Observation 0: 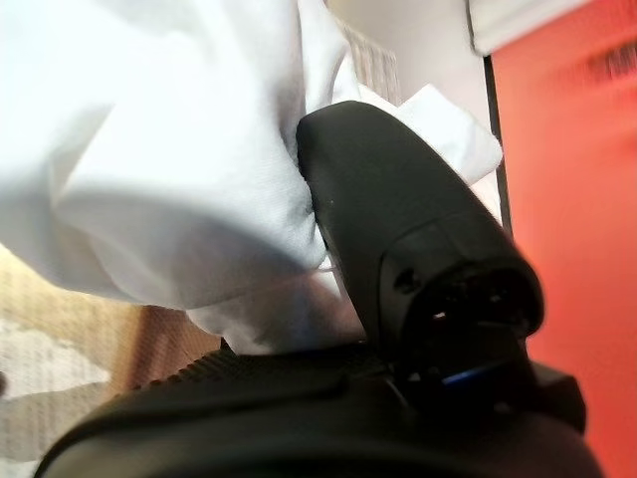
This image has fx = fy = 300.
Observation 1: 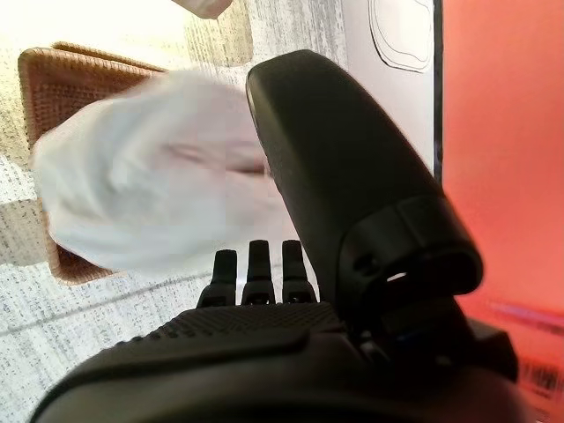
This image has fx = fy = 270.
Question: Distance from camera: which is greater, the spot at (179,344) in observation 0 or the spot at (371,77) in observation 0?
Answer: spot at (371,77) in observation 0

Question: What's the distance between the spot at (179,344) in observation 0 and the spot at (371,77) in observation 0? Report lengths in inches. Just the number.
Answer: 62.2

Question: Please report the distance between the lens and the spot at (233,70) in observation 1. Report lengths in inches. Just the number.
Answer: 35.8

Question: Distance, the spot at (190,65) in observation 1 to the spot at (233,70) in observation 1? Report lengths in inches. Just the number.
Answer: 6.4

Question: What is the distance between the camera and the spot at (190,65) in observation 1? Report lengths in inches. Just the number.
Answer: 31.4

